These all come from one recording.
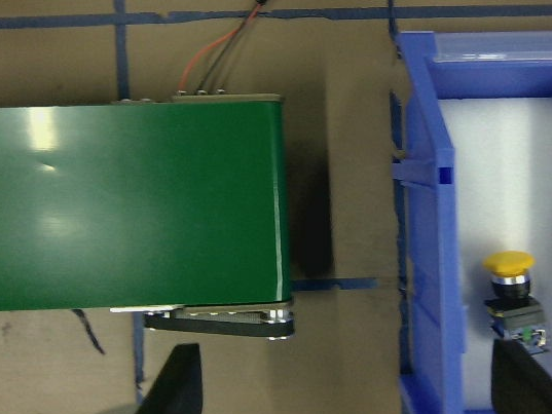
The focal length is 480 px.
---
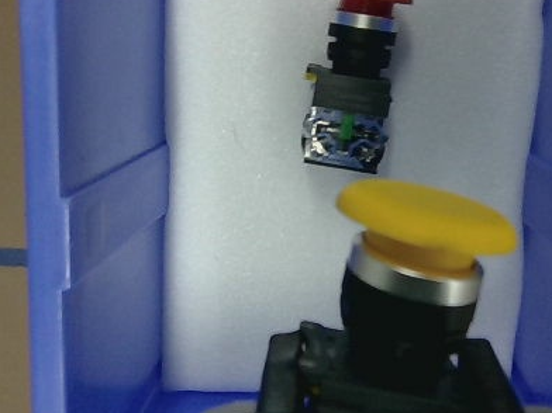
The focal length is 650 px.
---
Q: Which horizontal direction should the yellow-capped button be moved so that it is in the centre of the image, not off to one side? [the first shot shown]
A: Left.
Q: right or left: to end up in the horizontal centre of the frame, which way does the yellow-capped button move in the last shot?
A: Left.
